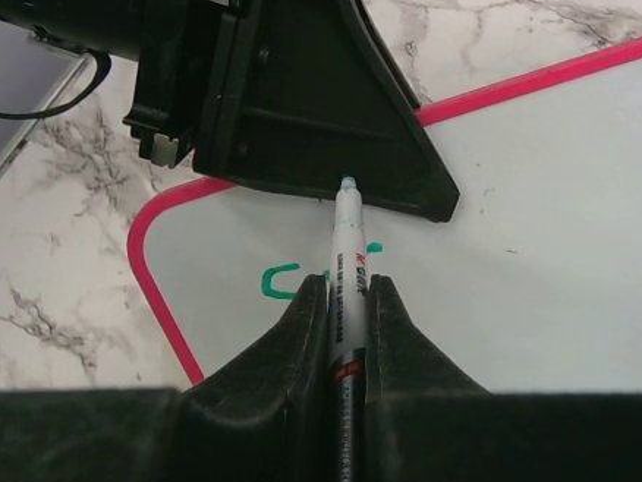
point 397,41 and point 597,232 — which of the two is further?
point 397,41

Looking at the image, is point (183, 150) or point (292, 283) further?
point (292, 283)

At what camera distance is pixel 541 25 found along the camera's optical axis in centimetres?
40.4

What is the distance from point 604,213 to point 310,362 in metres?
0.15

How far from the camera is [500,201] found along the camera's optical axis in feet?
0.64

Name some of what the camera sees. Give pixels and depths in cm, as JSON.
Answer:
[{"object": "board", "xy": [609, 182], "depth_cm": 18.9}, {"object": "white marker", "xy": [348, 255], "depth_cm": 14.2}]

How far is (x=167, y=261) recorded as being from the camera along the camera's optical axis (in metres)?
0.21

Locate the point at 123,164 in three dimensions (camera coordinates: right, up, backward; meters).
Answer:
(-0.157, 0.061, -0.474)

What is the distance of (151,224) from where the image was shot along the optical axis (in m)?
0.21

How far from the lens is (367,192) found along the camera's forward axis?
190 mm

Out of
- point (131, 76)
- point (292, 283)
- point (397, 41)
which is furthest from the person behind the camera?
point (131, 76)

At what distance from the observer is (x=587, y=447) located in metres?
0.03

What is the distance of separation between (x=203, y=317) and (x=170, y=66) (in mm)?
100

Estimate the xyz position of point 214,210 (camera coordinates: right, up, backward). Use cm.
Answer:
(-3.7, 1.1, -20.8)

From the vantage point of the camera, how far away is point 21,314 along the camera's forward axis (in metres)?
0.46

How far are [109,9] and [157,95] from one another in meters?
0.03

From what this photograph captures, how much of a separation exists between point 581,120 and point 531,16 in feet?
0.88

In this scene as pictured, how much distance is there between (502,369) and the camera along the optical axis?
21.4 centimetres
